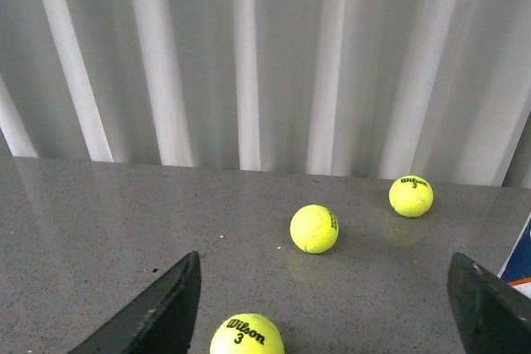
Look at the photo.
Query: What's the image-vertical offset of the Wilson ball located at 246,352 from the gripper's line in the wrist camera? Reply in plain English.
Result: In the tool frame, the up-or-down offset from the tool line to the Wilson ball located at 246,352 is 20.9 centimetres down.
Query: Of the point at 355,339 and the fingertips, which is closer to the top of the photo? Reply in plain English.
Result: The fingertips are nearer the top of the photo than the point at 355,339.
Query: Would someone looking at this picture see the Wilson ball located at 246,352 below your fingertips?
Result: Yes.
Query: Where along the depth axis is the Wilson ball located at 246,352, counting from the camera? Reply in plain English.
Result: The camera is separated from the Wilson ball located at 246,352 by 31.3 centimetres.
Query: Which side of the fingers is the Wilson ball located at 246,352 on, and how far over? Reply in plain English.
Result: With respect to the gripper tips, the lateral displacement of the Wilson ball located at 246,352 is 4.4 centimetres to the left.
